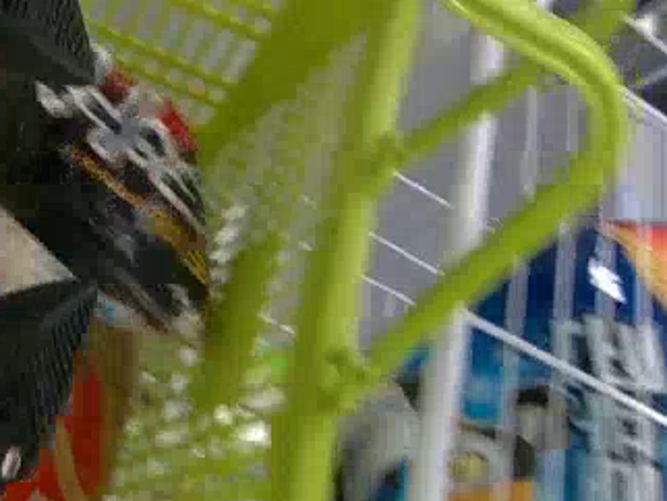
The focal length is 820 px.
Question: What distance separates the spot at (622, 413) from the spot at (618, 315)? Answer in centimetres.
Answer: Roughly 4.7 cm.

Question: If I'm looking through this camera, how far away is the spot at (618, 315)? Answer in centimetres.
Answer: 40.5 cm, roughly.

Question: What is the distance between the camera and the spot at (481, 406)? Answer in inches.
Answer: Maybe 17.1 in.

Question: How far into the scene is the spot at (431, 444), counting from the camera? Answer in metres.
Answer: 0.259 m.

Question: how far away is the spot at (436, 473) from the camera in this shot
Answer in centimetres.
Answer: Roughly 25.5 cm from the viewpoint.

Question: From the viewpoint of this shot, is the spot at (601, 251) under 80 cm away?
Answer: Yes.

